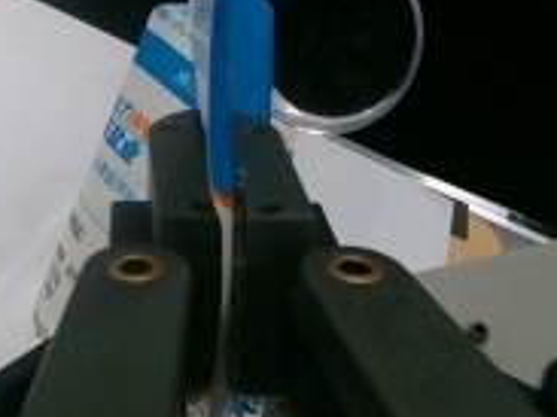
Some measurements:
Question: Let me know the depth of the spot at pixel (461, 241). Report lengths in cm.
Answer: 49.2cm

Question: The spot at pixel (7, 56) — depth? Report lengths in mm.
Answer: 433mm

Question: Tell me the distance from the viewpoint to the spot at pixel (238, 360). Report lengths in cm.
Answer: 9.2cm

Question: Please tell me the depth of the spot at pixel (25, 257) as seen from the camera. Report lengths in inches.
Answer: 12.6in

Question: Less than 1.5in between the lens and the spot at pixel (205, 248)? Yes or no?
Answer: no

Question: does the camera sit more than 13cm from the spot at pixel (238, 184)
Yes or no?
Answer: no

